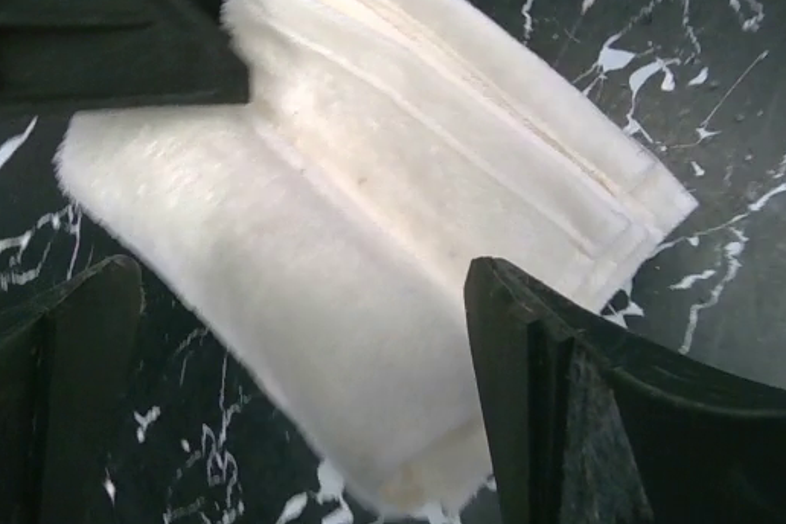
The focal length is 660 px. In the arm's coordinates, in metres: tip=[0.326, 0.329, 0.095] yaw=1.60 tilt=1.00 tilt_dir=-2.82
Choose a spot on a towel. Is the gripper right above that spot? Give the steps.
Towel: at (415, 156)
Where the gripper would land: (379, 260)
Error right in the image ≈ 0.010 m
Error up in the image ≈ 0.032 m
Image right, in the arm's axes = (cos(yaw), sin(yaw)) = (cos(1.60), sin(1.60)) = (-0.029, 1.000)
Image up, in the arm's axes = (-sin(yaw), cos(yaw)) = (-1.000, -0.029)
Move = error right · image right + error up · image up = 0.010 · (-0.029, 1.000) + 0.032 · (-1.000, -0.029) = (-0.032, 0.009) m
New position = tip + move = (0.326, 0.329) + (-0.032, 0.009) = (0.294, 0.338) m
Distance to move = √((-0.032)² + 0.009²) = 0.033 m
Lined up (within 0.02 m)? 0.033 ≥ 0.02, so no
